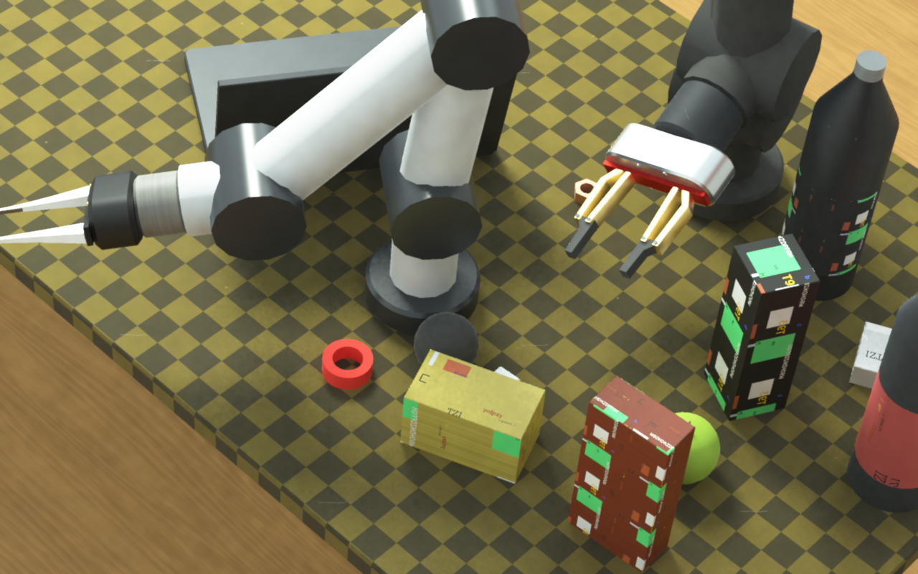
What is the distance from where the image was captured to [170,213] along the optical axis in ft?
7.233

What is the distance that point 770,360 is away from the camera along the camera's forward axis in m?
2.260

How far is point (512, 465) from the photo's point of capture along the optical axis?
2.226m

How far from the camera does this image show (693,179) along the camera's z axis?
2.269 metres

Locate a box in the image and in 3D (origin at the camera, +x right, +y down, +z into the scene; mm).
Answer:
[472, 415], at (13, 126, 2207)

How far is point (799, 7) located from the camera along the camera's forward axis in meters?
3.805

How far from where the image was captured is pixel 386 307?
7.705ft

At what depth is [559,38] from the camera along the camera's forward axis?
2692 mm

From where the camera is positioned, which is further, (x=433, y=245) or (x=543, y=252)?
(x=543, y=252)

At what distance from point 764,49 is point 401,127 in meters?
0.408

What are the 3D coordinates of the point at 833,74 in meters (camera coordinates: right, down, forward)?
(0.613, -0.347, 3.698)

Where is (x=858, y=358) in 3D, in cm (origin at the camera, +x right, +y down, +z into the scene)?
(41.6, 7.4, 235.1)

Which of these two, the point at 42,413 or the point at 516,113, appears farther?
the point at 42,413

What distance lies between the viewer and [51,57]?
8.560ft

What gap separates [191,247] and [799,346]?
0.659 metres

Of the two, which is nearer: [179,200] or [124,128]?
[179,200]

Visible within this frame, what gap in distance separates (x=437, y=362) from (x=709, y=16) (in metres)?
0.462

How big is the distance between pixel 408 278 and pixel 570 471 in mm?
265
